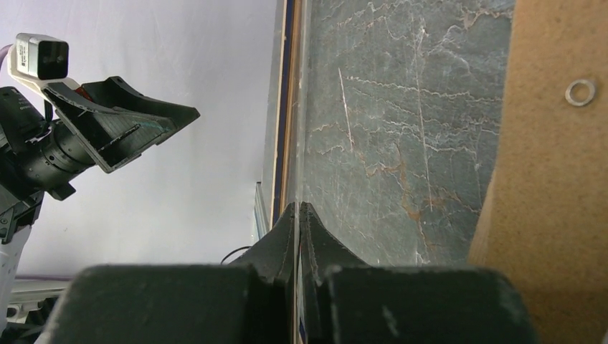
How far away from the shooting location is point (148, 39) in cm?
56.0

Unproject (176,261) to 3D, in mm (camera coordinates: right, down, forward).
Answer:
(-336, 237, 824)

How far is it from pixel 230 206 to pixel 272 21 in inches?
17.20

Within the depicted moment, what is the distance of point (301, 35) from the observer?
34.3cm

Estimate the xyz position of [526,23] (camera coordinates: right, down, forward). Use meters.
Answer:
(0.053, -0.036, 0.073)

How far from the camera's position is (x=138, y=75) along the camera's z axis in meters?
0.587

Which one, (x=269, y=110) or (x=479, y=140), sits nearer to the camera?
(x=479, y=140)

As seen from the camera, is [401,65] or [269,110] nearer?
[401,65]

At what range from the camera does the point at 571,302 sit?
69 millimetres

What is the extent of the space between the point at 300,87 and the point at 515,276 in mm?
307

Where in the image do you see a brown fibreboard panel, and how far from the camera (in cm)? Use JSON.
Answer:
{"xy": [552, 158], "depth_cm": 7.1}

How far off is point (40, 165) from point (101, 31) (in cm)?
30.6

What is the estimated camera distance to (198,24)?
56.7cm

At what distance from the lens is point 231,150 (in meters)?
0.705

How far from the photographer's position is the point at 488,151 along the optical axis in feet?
0.342

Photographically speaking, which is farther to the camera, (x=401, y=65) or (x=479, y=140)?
(x=401, y=65)

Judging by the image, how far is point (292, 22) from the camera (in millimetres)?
337

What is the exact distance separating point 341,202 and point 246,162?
52.6cm
